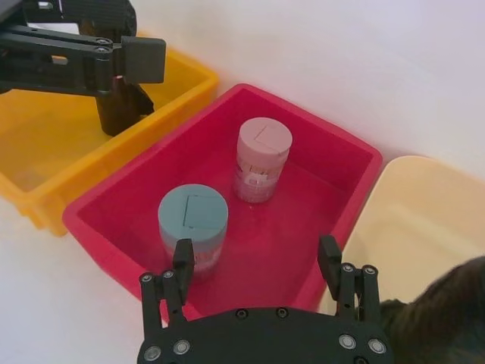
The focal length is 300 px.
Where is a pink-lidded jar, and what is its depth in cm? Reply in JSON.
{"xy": [265, 140], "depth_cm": 27.2}
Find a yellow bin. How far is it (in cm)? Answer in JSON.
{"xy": [56, 152], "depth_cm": 33.2}
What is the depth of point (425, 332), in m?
0.148
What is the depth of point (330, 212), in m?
0.331
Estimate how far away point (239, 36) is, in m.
0.327
